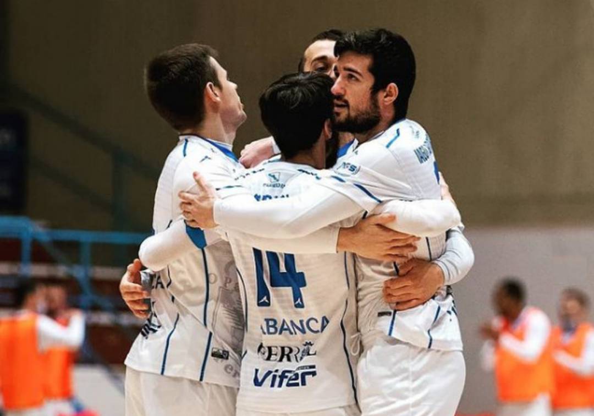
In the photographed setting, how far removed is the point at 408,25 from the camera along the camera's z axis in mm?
9758

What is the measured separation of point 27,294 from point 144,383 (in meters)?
12.3

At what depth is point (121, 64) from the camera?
23.7 m

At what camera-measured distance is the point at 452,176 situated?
11.7 meters

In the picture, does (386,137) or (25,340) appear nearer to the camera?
(386,137)

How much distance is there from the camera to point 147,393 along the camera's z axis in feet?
22.9

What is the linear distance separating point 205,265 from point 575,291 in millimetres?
11733

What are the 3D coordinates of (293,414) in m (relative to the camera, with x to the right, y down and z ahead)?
(-0.01, 0.60, 6.36)

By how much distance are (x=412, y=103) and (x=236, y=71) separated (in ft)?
3.12

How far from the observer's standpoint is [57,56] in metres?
26.2

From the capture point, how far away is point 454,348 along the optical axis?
643cm

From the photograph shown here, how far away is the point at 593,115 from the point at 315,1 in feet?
17.8

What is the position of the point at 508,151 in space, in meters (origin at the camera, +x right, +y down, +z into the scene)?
(1.62, -0.44, 16.83)

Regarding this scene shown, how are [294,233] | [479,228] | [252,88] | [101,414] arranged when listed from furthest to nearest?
[101,414]
[479,228]
[252,88]
[294,233]

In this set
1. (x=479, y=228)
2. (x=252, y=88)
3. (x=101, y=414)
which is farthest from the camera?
(x=101, y=414)

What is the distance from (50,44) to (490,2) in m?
14.9

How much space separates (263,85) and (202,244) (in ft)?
8.03

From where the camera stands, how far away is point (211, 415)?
22.5 feet

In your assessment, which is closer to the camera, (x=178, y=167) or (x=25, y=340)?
(x=178, y=167)

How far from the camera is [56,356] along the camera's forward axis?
20.0 m

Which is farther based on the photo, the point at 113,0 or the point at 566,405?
the point at 113,0

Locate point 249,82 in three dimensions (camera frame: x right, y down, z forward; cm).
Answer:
(-20, -54, 939)

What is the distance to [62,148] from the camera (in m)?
26.6
